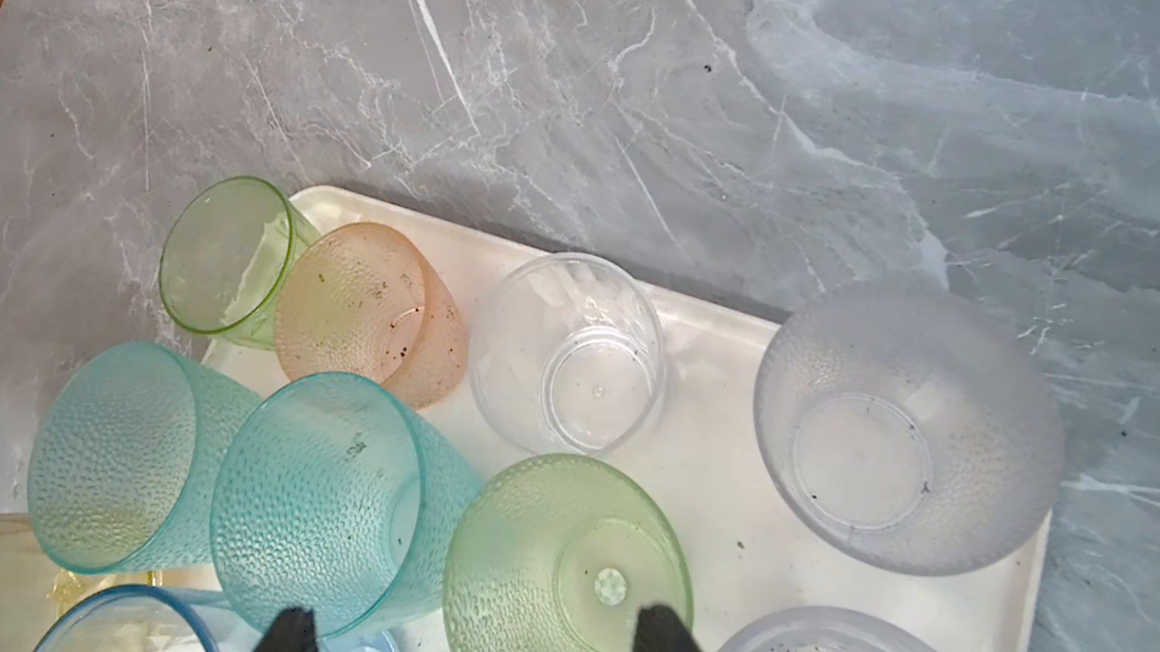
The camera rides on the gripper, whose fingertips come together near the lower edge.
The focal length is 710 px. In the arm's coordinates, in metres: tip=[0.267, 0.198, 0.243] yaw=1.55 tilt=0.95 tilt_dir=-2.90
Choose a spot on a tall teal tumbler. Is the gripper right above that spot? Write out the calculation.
Tall teal tumbler: at (343, 491)
Spot straight below the gripper: (670, 602)
Offset right in the image ≈ -0.088 m
Offset up in the image ≈ 0.033 m
Image right, in the arm's axes = (cos(yaw), sin(yaw)) = (cos(1.55), sin(1.55)) = (0.021, 1.000)
Image up, in the arm's axes = (-sin(yaw), cos(yaw)) = (-1.000, 0.021)
Move = offset right * image right + offset up * image up = -0.088 * (0.021, 1.000) + 0.033 * (-1.000, 0.021) = (-0.035, -0.087) m
Goal = tip + move = (0.267, 0.198) + (-0.035, -0.087) = (0.232, 0.111) m
Length of the move = sqrt((-0.035)^2 + (-0.087)^2) = 0.094 m
Lined up (within 0.02 m)? 0.094 >= 0.02, so no
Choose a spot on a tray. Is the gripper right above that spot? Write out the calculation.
Tray: at (766, 566)
Spot straight below the gripper: (670, 602)
Offset right in the image ≈ 0.039 m
Offset up in the image ≈ 0.012 m
Image right, in the arm's axes = (cos(yaw), sin(yaw)) = (cos(1.55), sin(1.55)) = (0.021, 1.000)
Image up, in the arm's axes = (-sin(yaw), cos(yaw)) = (-1.000, 0.021)
Move = offset right * image right + offset up * image up = 0.039 * (0.021, 1.000) + 0.012 * (-1.000, 0.021) = (-0.011, 0.039) m
Goal = tip + move = (0.267, 0.198) + (-0.011, 0.039) = (0.256, 0.237) m
Length of the move = sqrt((-0.011)^2 + 0.039^2) = 0.041 m
Lined up (within 0.02 m)? 0.041 >= 0.02, so no
